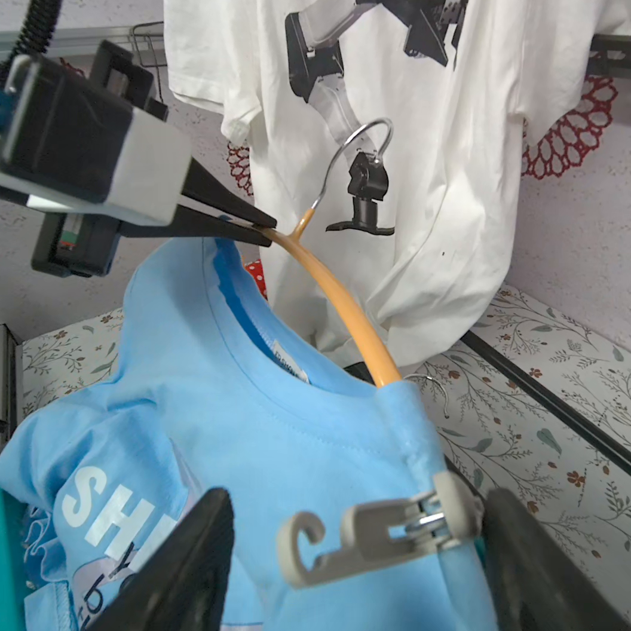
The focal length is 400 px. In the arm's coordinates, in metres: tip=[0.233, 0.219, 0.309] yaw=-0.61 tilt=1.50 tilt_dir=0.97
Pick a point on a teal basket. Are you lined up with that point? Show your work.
Teal basket: pixel (3, 512)
Going straight down, the gripper lands at: (362, 519)
Gap right in the picture ≈ -0.270 m
Gap up in the picture ≈ 0.114 m
Picture right, in the arm's axes = (cos(yaw), sin(yaw)) = (cos(-0.61), sin(-0.61)) = (0.820, -0.573)
Picture up, in the arm's axes = (-sin(yaw), cos(yaw)) = (0.573, 0.820)
Move = gap right * picture right + gap up * picture up = -0.270 * (0.820, -0.573) + 0.114 * (0.573, 0.820) = (-0.156, 0.248) m
New position = tip + move = (0.233, 0.219) + (-0.156, 0.248) = (0.077, 0.467) m
Distance to move = sqrt((-0.156)^2 + 0.248^2) = 0.293 m
Lined up (within 0.02 m)? 0.293 >= 0.02, so no
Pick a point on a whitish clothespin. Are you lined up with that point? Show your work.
Whitish clothespin: pixel (449, 522)
Going straight down, the gripper lands at: (362, 519)
Gap right in the picture ≈ 0.022 m
Gap up in the picture ≈ 0.000 m
Picture right, in the arm's axes = (cos(yaw), sin(yaw)) = (cos(-0.61), sin(-0.61)) = (0.820, -0.573)
Picture up, in the arm's axes = (-sin(yaw), cos(yaw)) = (0.573, 0.820)
Move = gap right * picture right + gap up * picture up = 0.022 * (0.820, -0.573) + 0.000 * (0.573, 0.820) = (0.018, -0.013) m
New position = tip + move = (0.233, 0.219) + (0.018, -0.013) = (0.251, 0.206) m
Distance to move = sqrt(0.018^2 + (-0.013)^2) = 0.022 m
Lined up (within 0.02 m)? 0.022 >= 0.02, so no
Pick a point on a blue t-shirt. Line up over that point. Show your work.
Blue t-shirt: pixel (278, 430)
Going straight down, the gripper lands at: (362, 519)
Gap right in the picture ≈ -0.042 m
Gap up in the picture ≈ 0.073 m
Picture right, in the arm's axes = (cos(yaw), sin(yaw)) = (cos(-0.61), sin(-0.61)) = (0.820, -0.573)
Picture up, in the arm's axes = (-sin(yaw), cos(yaw)) = (0.573, 0.820)
Move = gap right * picture right + gap up * picture up = -0.042 * (0.820, -0.573) + 0.073 * (0.573, 0.820) = (0.007, 0.084) m
New position = tip + move = (0.233, 0.219) + (0.007, 0.084) = (0.240, 0.303) m
Distance to move = sqrt(0.007^2 + 0.084^2) = 0.084 m
Already lined up (within 0.02 m)? 0.084 >= 0.02, so no
